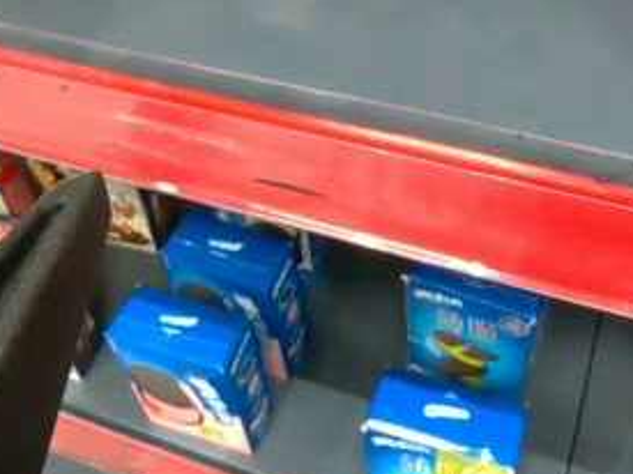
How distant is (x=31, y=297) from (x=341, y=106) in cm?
17.6

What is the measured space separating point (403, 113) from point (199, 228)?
15.58 inches

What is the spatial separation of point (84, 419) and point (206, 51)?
0.437 metres

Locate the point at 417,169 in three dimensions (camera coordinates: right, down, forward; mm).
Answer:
(33, -22, 243)

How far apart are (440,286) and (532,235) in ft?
1.010

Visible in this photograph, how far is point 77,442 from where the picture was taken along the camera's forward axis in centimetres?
64.8

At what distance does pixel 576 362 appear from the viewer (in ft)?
2.048

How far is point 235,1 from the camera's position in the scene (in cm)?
29.7

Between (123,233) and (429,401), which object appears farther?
(123,233)

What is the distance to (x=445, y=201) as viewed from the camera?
24.5cm

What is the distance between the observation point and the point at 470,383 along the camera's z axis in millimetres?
602

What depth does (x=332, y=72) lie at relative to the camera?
10.40 inches

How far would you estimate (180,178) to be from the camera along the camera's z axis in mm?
284

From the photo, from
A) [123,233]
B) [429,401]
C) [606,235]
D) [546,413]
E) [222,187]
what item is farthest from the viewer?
[123,233]

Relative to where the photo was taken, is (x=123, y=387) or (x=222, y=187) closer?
(x=222, y=187)

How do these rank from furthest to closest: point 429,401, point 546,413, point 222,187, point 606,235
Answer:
point 546,413 > point 429,401 > point 222,187 > point 606,235

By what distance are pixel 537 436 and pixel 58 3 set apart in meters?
0.473

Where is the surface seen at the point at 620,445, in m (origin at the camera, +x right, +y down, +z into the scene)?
(0.238, 0.163, 0.578)

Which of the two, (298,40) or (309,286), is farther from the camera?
(309,286)

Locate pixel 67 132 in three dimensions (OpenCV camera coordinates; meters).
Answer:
(-0.096, -0.041, 0.296)

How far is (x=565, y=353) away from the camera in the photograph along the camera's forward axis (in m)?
0.632

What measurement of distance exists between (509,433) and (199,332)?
0.220 metres

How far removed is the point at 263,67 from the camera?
0.268 metres
